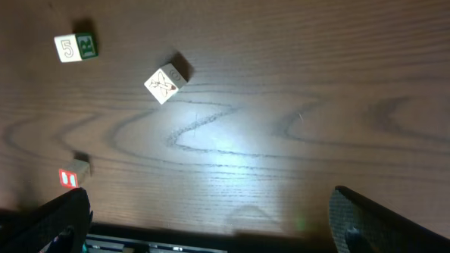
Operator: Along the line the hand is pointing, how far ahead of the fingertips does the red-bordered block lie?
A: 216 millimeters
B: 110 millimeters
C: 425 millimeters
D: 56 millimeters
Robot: A: 216 millimeters
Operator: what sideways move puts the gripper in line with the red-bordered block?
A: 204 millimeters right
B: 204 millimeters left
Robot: B: 204 millimeters left
